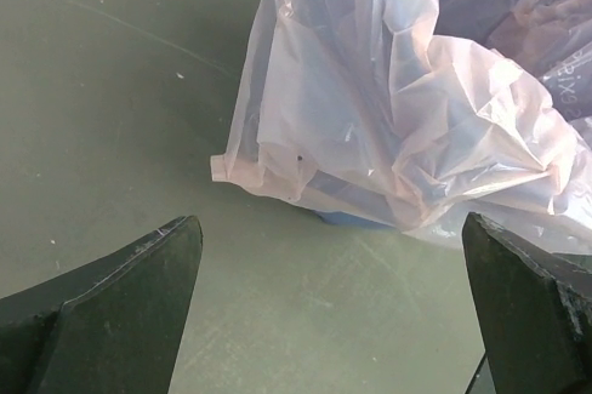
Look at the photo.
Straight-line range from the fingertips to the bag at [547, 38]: 237 millimetres.
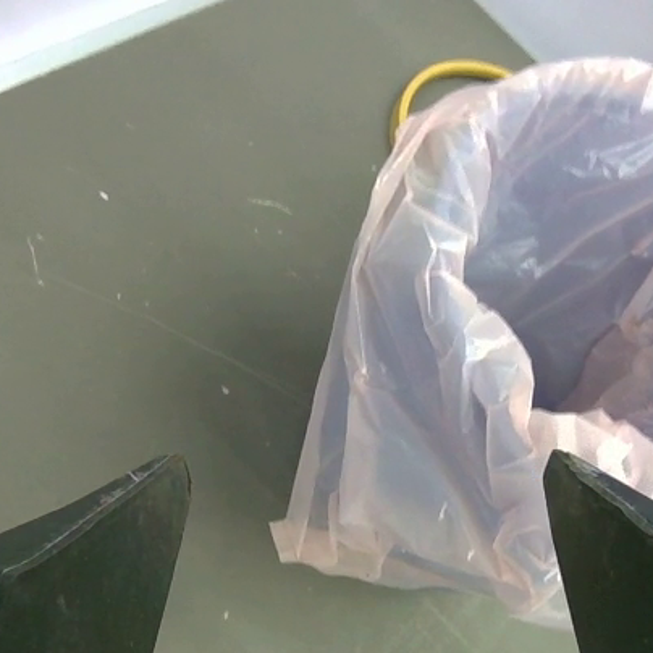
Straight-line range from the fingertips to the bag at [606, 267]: 282 millimetres.
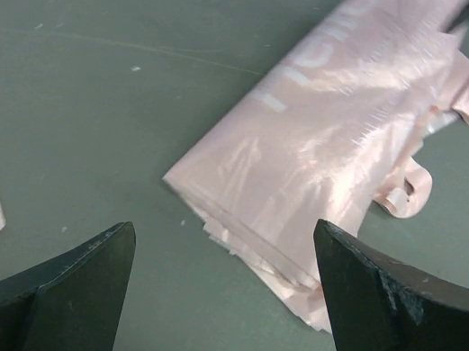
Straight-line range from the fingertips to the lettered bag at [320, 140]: 186 millimetres.
